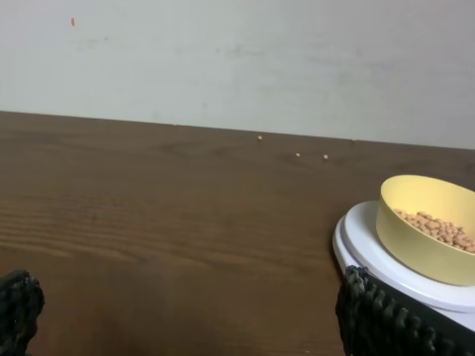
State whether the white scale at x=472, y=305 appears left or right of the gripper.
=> right
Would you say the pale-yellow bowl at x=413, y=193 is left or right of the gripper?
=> right
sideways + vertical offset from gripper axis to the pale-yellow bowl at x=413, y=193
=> 23.5 cm to the right; 9.1 cm down
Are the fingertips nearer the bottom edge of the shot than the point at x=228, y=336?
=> no
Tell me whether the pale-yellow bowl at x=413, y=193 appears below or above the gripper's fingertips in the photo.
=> above
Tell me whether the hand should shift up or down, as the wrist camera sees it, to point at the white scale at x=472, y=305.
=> down
